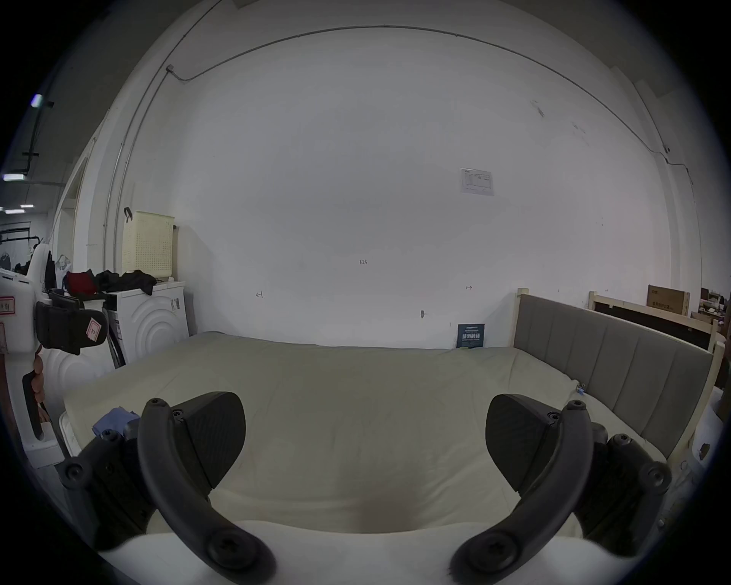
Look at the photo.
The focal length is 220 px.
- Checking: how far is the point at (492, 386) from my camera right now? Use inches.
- 26.2 in
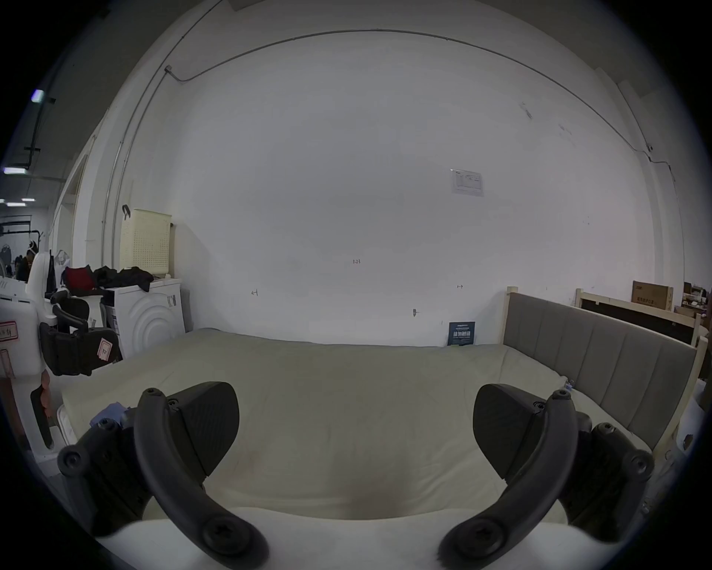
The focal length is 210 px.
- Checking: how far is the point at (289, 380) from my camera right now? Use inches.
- 28.5 in
